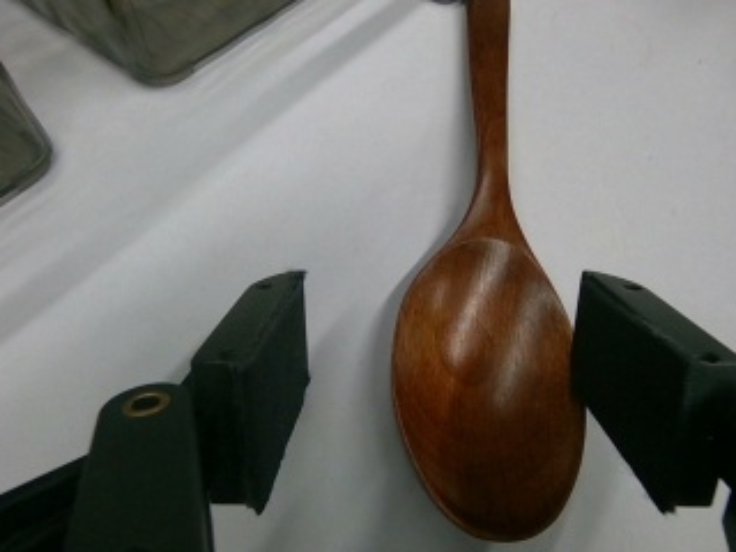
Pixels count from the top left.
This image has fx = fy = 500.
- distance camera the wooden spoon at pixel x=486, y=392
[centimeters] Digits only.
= 8.7
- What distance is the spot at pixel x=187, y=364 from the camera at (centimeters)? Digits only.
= 11.2
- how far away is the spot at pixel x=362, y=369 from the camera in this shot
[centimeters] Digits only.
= 11.4
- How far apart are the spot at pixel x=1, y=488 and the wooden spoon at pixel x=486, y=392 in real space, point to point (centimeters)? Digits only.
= 9.3
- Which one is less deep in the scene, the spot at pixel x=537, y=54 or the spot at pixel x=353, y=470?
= spot at pixel x=353, y=470
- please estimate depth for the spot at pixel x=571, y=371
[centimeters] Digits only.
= 9.1
